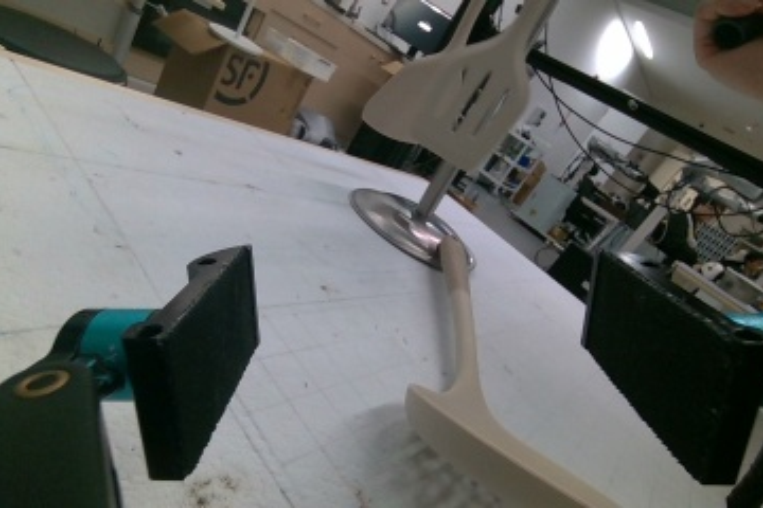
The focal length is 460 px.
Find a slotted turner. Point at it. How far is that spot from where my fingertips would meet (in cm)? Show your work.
Where the fingertips would meet: pixel (416, 283), depth ≈ 11.4 cm
Slotted turner: pixel (450, 104), depth ≈ 40.0 cm
Ahead = object depth - fingertip depth = 40.0 - 11.4 = 28.6 cm
Right of the fingertips ≈ 5.4 cm
Down from the fingertips ≈ -13.7 cm
Distance = √(ahead² + right² + down²) = √(28.6² + 5.4² + (-13.7)²) = 32.2 cm
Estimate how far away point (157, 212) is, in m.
0.253
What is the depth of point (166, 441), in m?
0.065
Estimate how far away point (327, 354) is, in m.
0.229
